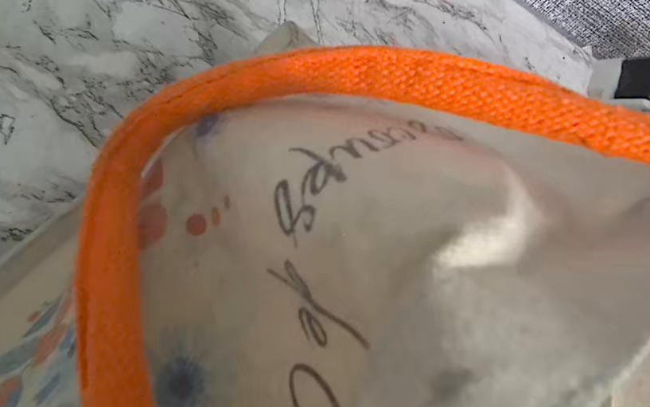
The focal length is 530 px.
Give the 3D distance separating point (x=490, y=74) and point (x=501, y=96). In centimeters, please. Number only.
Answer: 0.6
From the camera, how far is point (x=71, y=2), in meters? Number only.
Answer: 0.325
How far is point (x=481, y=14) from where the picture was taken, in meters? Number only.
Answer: 0.553
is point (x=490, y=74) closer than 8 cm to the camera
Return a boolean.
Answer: false
